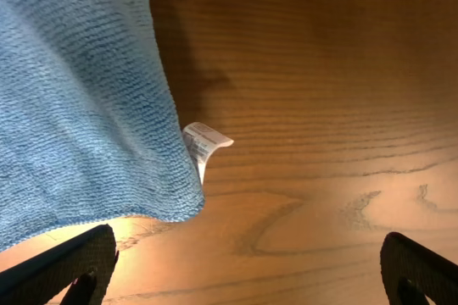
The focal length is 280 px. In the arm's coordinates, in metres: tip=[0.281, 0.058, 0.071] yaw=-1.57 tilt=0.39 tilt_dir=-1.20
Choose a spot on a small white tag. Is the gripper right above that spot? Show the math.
Small white tag: at (204, 140)
Where the gripper would land: (198, 170)
Error right in the image ≈ -0.001 m
Error up in the image ≈ 0.026 m
Image right, in the arm's axes = (cos(yaw), sin(yaw)) = (cos(-1.57), sin(-1.57)) = (0.001, -1.000)
Image up, in the arm's axes = (-sin(yaw), cos(yaw)) = (1.000, 0.001)
Move = error right × image right + error up × image up = -0.001 × (0.001, -1.000) + 0.026 × (1.000, 0.001) = (0.026, 0.001) m
New position = tip + move = (0.281, 0.058) + (0.026, 0.001) = (0.307, 0.059) m
Distance to move = √(0.026² + 0.001²) = 0.026 m
Lined up (within 0.02 m)? 0.026 ≥ 0.02, so no
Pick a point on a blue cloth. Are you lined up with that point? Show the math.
Blue cloth: at (84, 161)
Where the gripper would land: (198, 170)
Error right in the image ≈ -0.060 m
Error up in the image ≈ 0.014 m
Image right, in the arm's axes = (cos(yaw), sin(yaw)) = (cos(-1.57), sin(-1.57)) = (0.001, -1.000)
Image up, in the arm's axes = (-sin(yaw), cos(yaw)) = (1.000, 0.001)
Move = error right × image right + error up × image up = -0.060 × (0.001, -1.000) + 0.014 × (1.000, 0.001) = (0.014, 0.060) m
New position = tip + move = (0.281, 0.058) + (0.014, 0.060) = (0.295, 0.118) m
Distance to move = √(0.014² + 0.060²) = 0.062 m
Lined up (within 0.02 m)? 0.062 ≥ 0.02, so no
